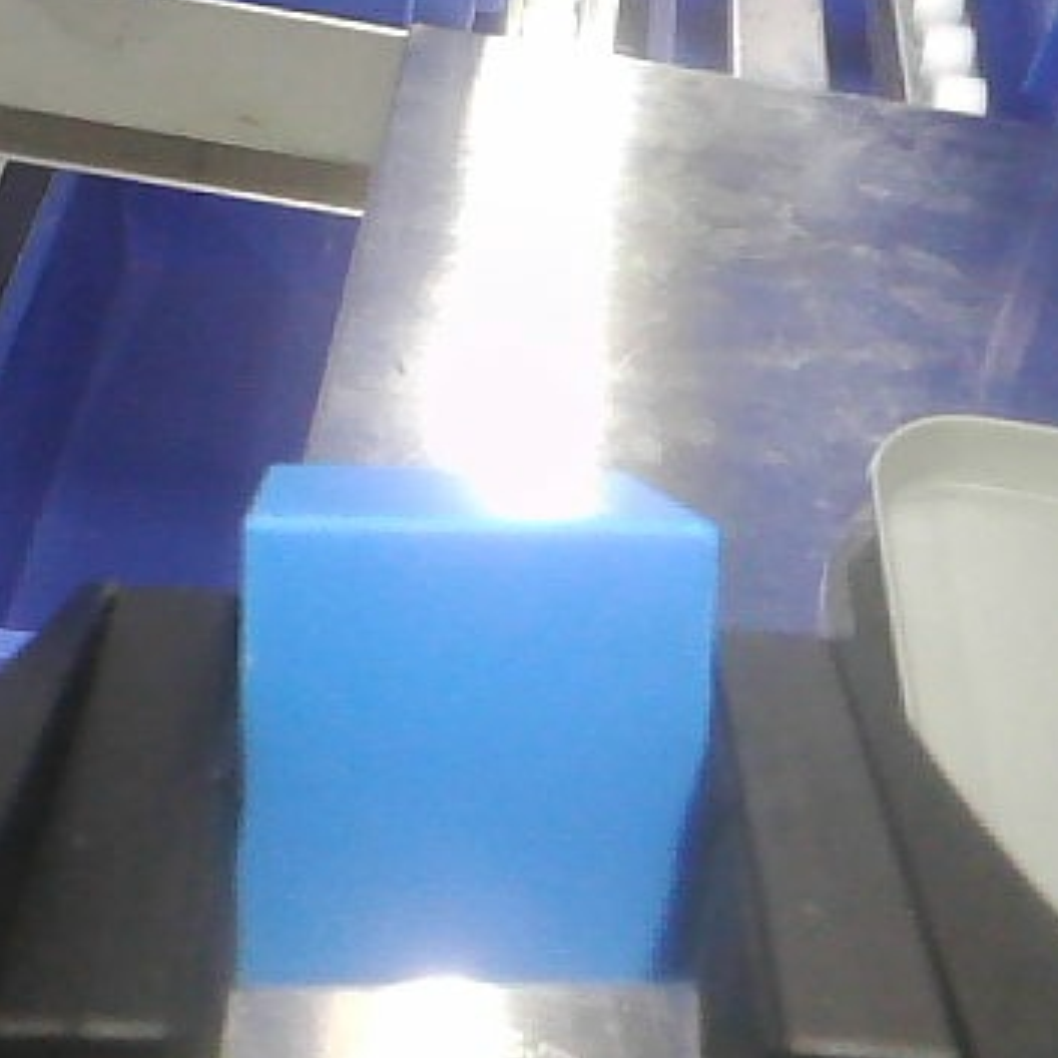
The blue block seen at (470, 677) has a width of 3.2 centimeters.
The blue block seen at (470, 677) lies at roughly 10.1 centimeters from the camera.
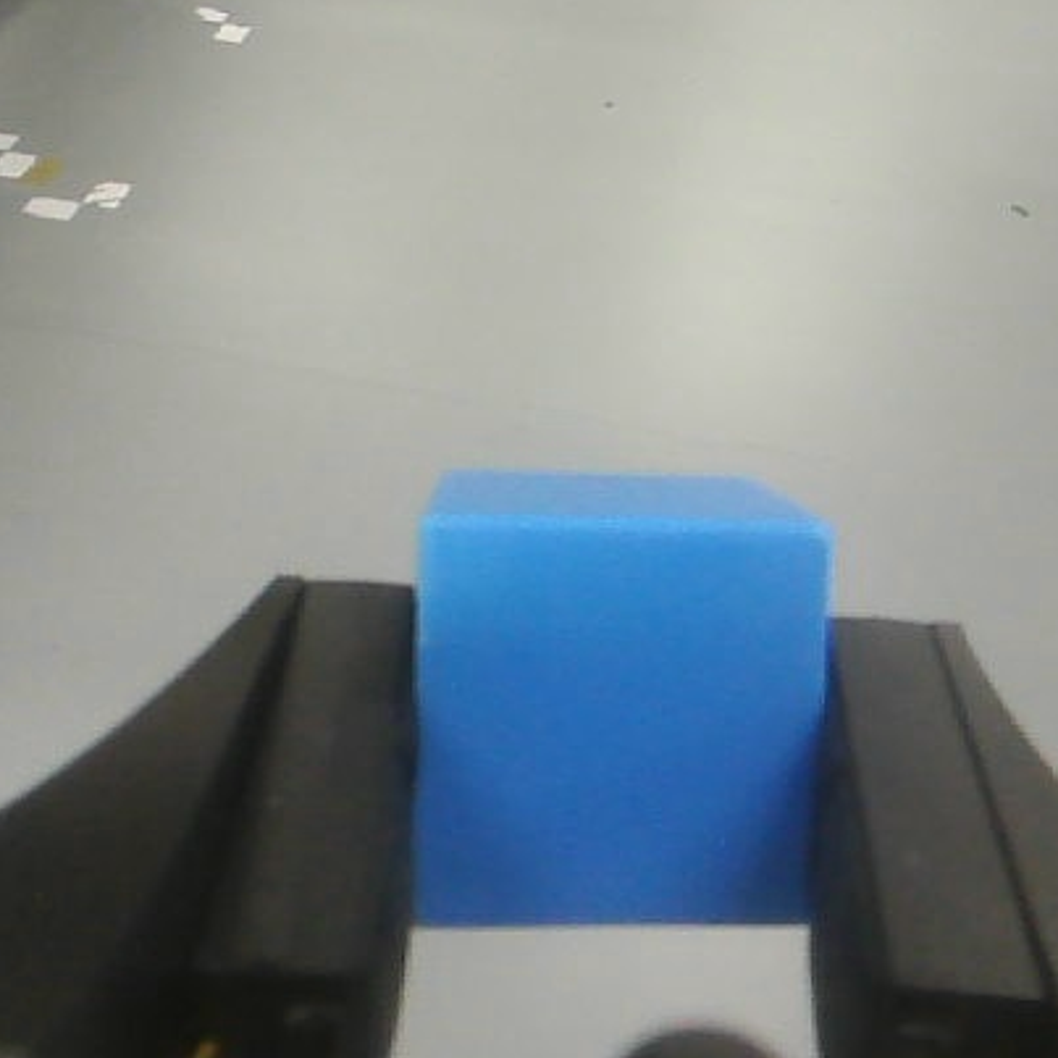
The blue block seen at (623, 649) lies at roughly 11.1 centimeters from the camera.
